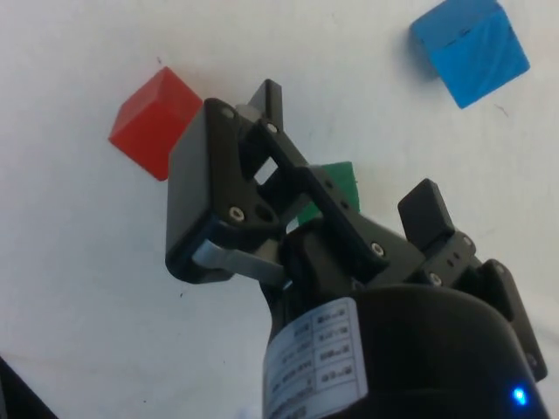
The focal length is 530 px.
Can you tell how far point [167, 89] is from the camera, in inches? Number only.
14.2
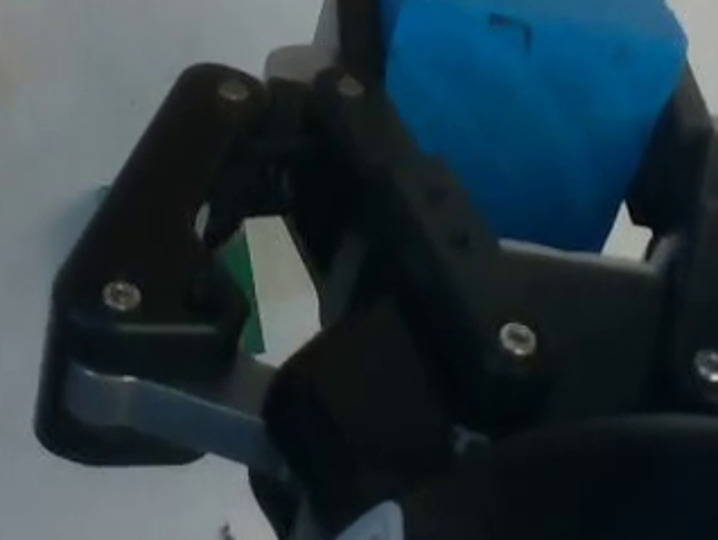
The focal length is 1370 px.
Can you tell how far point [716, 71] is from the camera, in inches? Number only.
19.7
